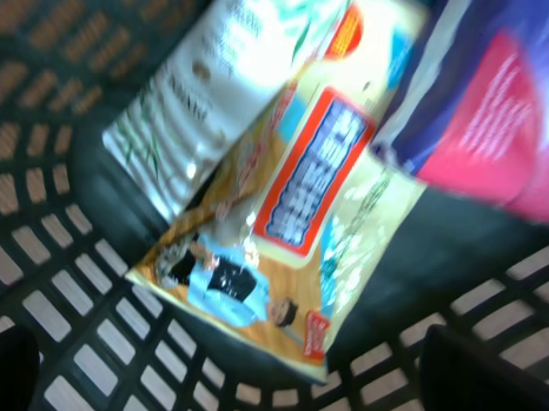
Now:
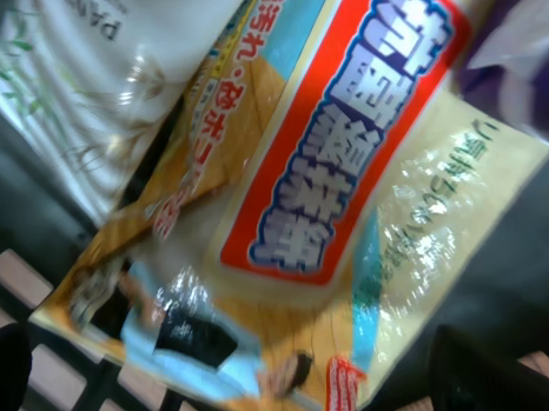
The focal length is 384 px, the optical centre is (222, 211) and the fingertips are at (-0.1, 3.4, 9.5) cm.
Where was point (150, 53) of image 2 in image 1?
[220, 127]
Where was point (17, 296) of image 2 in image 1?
[112, 267]
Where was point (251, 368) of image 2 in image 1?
[263, 300]
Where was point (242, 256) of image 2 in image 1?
[262, 229]
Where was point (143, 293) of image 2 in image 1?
[206, 250]
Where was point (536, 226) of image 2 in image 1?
[424, 236]
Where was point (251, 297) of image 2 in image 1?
[265, 255]
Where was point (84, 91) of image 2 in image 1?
[180, 143]
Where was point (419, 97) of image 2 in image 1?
[352, 156]
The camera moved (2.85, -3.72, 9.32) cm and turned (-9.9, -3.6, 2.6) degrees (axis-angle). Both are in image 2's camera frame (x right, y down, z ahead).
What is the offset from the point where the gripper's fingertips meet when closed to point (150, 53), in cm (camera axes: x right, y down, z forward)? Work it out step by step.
In image 1: (220, 127)
Lens distortion: small
Without the rotation = (220, 127) rotated by (9.9, 3.6, -2.6) degrees = (239, 53)
Shift in x = 239 - 150 = 89 px
Pixels from centre = 239 - 222 = 17 px
Depth = (focal length * move right - pixels from centre * move ahead) / shift = (384 * 2.85 - 17 * 9.32) / 89 = (1094.4 - 158.44) / 89 = 935.96 / 89 = 10.5 cm
Right of the camera = (x - centre x) * depth / focal length = (150 - 222) * 10.5 / 384 = -2.0 cm
Down from the camera = (y - centre y) * depth / focal length = (53 - 211) * 10.5 / 384 = -4.3 cm
Offset = (right, down, depth) - fingertips = (-2.0, -4.3, 10.5) - (-0.1, 3.4, 9.5) = (-1.9, -7.7, 1.0) cm
Between the fingers? no
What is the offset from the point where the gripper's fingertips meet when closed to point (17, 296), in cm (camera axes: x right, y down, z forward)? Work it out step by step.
In image 1: (112, 267)
Lens distortion: small
Without the rotation = (112, 267) rotated by (9.9, 3.6, -2.6) degrees = (140, 204)
Shift in x = 140 - 17 = 123 px
Pixels from centre = 140 - 222 = -82 px
Depth = (focal length * move right - pixels from centre * move ahead) / shift = (384 * 2.85 - (-82) * 9.32) / 123 = (1094.4 - (-764.24)) / 123 = 1858.64 / 123 = 15.1 cm
Right of the camera = (x - centre x) * depth / focal length = (17 - 222) * 15.1 / 384 = -8.1 cm
Down from the camera = (y - centre y) * depth / focal length = (296 - 211) * 15.1 / 384 = 3.3 cm
Offset = (right, down, depth) - fingertips = (-8.1, 3.3, 15.1) - (-0.1, 3.4, 9.5) = (-8.0, -0.1, 5.6) cm
Between the fingers? no
